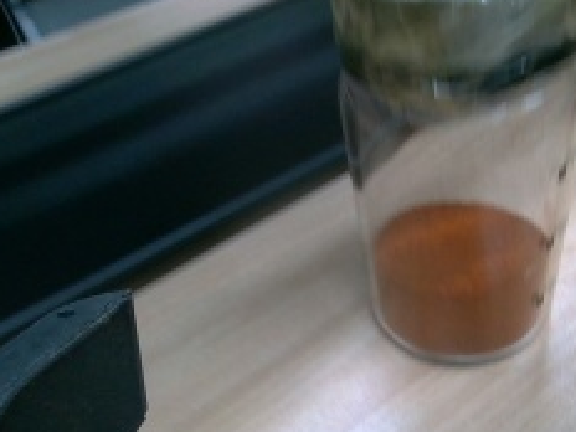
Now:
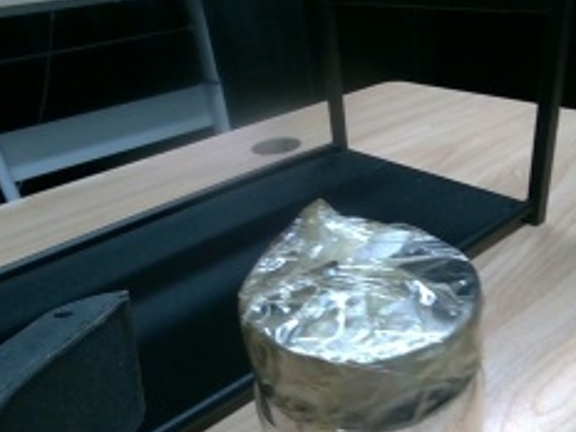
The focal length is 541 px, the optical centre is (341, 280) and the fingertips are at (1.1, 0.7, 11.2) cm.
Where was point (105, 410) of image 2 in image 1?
[189, 189]
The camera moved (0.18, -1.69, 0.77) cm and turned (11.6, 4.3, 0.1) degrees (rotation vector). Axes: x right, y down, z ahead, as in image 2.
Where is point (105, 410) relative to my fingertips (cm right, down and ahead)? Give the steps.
Same point in image 1: (189, 189)
Lens distortion: small
Without the rotation = (189, 189) rotated by (-11.6, -4.3, -0.1) degrees = (146, 299)
Shift in y = 299 - 410 = -111 px
Pixels from centre = 299 - 280 = 19 px
Depth = (focal length × move down - pixels from centre × move ahead) / shift = (541 × (-1.69) - 19 × 0.77) / (-111) = (-914.29 - 14.63) / (-111) = -928.92 / (-111) = 8.4 cm
Right of the camera = (x - centre x) × depth / focal length = (105 - 341) × 8.4 / 541 = -3.7 cm
Down from the camera = (y - centre y) × depth / focal length = (410 - 280) × 8.4 / 541 = 2.0 cm
Offset = (right, down, depth) - fingertips = (-3.7, 2.0, 8.4) - (1.1, 0.7, 11.2) = (-4.8, 1.3, -2.8) cm
Between the fingers? maybe
